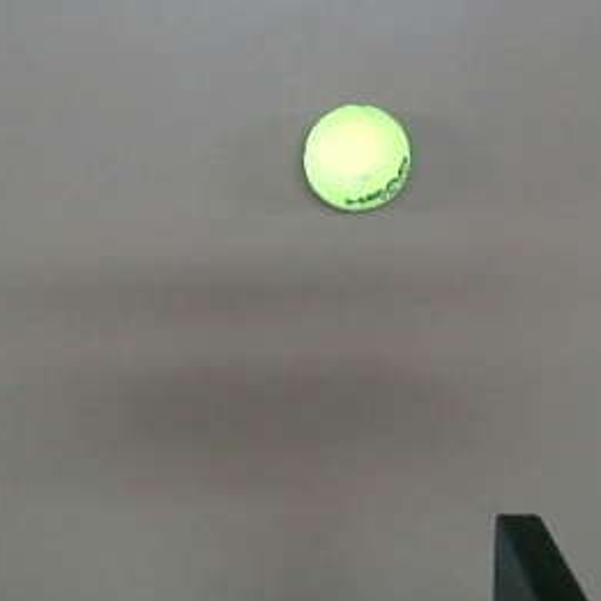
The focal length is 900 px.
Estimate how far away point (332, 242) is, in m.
0.604
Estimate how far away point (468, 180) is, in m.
0.599
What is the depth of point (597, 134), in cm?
59.5
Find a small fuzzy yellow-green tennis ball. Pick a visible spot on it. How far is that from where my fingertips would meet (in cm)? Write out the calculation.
Where the fingertips would meet: at (234, 529), depth: about 16.4 cm
Small fuzzy yellow-green tennis ball: at (358, 148), depth: about 54.8 cm
Forward = object depth - fingertip depth = 54.8 - 16.4 = 38.4 cm
Right of the fingertips: about 5.2 cm
Down from the fingertips: about -8.9 cm
Distance = sqrt(forward^2 + right^2 + down^2) = sqrt(38.4^2 + 5.2^2 + (-8.9)^2) = 39.8 cm
